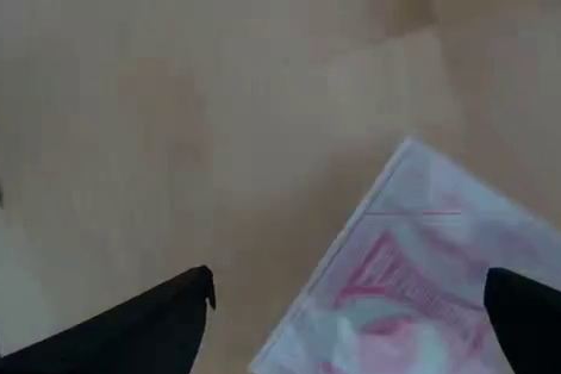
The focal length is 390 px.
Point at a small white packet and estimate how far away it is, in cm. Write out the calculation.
Position in the image: (375, 355)
Edge pixels: (328, 249), (493, 362)
Size in the image = √((493 - 328)² + (362 - 249)²) = 200 px
Actual size ≈ 7.0 cm
Depth = focal length × actual size / size in the image = 390 × 7.0 / 200 = 13.7 cm
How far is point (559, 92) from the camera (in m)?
0.12
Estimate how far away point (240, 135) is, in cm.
13.9
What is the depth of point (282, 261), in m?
0.14
